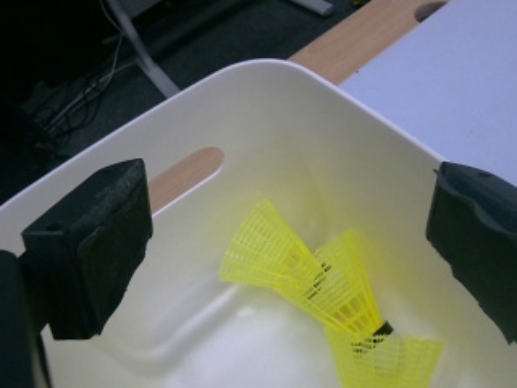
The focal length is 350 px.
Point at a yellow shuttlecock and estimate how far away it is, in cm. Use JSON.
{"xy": [380, 359], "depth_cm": 19.8}
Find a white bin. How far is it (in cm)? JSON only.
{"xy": [199, 332], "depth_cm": 25.4}
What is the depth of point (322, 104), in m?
0.166
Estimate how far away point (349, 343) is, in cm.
20.3
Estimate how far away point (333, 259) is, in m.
0.224
